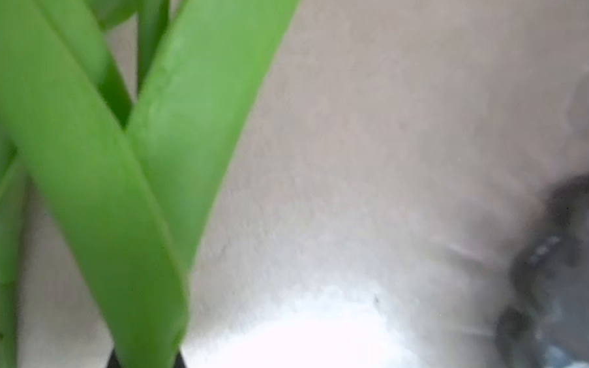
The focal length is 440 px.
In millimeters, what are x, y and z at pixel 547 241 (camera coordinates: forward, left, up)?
(131, -55, -11)

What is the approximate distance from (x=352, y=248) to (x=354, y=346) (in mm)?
24

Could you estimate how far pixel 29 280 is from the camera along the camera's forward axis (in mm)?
103

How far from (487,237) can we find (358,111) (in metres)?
0.044

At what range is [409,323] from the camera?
0.438 feet

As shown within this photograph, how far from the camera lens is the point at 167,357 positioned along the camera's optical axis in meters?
0.075

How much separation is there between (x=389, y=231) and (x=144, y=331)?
0.073 metres

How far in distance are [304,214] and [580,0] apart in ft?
0.267

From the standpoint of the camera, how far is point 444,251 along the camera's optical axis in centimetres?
13.2

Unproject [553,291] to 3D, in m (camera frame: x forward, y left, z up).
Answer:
(0.124, -0.052, -0.020)

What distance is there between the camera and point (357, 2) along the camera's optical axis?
0.113 metres

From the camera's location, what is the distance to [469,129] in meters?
0.128

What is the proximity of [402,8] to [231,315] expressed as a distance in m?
0.083

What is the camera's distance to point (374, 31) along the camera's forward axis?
0.116 metres

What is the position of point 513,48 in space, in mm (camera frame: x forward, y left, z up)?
(127, -50, 32)

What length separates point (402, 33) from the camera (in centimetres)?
11.8

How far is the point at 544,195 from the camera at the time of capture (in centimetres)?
13.6
